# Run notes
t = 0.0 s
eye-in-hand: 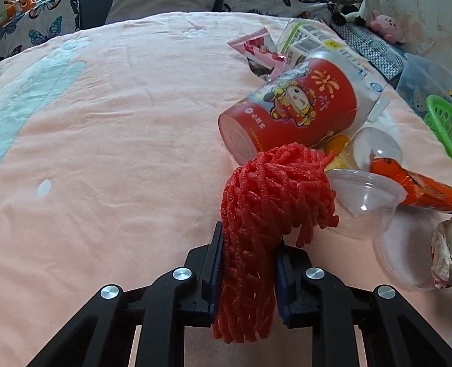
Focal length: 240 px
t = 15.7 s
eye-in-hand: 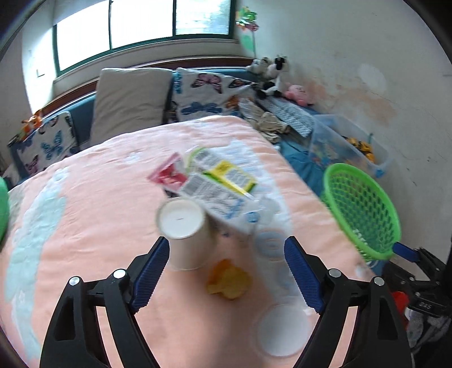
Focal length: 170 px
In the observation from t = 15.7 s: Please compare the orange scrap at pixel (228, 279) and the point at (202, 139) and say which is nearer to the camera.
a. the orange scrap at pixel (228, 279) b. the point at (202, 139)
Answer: a.
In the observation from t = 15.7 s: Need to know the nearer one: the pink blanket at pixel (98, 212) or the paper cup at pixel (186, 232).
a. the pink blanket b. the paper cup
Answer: b.
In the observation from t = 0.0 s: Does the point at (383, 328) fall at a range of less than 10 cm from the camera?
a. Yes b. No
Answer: a.
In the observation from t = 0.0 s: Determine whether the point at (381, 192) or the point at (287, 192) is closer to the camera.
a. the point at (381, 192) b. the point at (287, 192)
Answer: b.
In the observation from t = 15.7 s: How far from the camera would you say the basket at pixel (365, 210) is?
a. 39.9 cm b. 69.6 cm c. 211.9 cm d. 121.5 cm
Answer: a.
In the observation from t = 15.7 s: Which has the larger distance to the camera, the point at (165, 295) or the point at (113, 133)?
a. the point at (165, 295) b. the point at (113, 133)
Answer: b.
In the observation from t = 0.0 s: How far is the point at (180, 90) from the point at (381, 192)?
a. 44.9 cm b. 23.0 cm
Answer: b.
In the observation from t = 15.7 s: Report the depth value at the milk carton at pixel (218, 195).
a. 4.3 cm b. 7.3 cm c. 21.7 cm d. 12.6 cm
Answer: c.
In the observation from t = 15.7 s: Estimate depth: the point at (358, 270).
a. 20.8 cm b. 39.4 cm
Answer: a.
